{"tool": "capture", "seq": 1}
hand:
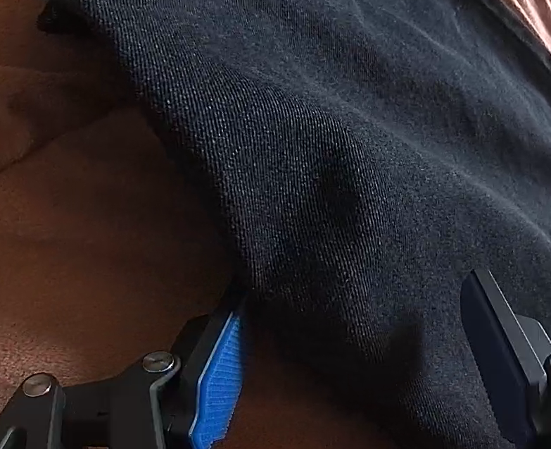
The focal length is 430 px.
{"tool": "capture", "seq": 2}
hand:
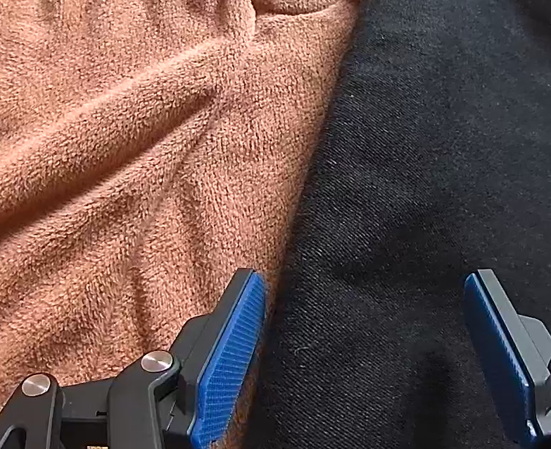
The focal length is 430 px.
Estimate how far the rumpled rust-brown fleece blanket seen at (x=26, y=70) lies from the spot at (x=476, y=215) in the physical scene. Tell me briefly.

Looks like 15.9 cm.

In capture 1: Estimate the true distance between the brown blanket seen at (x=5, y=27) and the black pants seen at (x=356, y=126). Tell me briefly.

Approximately 12.4 cm.

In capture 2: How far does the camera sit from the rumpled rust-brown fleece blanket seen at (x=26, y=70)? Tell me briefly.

12.2 cm, roughly.

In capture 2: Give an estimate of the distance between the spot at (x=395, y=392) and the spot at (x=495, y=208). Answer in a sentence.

The distance is about 7.2 cm.

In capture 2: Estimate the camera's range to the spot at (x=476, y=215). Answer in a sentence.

It's roughly 13.2 cm from the lens.

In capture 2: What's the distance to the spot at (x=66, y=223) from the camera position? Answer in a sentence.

It's roughly 11.5 cm from the lens.

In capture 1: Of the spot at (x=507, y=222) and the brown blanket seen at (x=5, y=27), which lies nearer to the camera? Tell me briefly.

Closer: the brown blanket seen at (x=5, y=27)

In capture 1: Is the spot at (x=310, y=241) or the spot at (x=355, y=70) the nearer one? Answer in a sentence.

That's the spot at (x=310, y=241).

